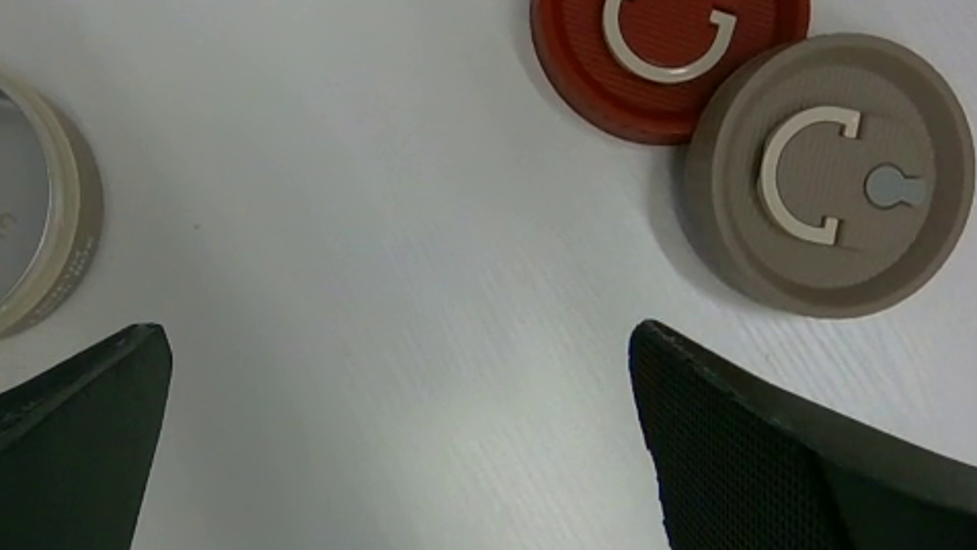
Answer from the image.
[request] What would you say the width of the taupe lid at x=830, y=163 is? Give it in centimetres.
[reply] 11.8 centimetres
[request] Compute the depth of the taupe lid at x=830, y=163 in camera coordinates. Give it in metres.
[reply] 0.320 metres
